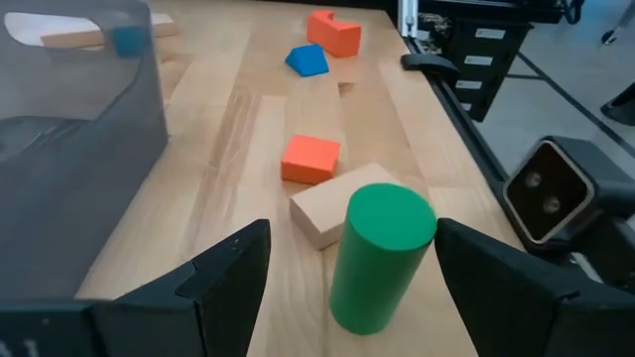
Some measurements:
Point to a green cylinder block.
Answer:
[380, 259]
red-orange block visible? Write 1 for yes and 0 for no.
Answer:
1
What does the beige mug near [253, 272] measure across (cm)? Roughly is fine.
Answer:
The camera can't see the beige mug from here.
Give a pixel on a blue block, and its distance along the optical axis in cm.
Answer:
[307, 60], 30 cm
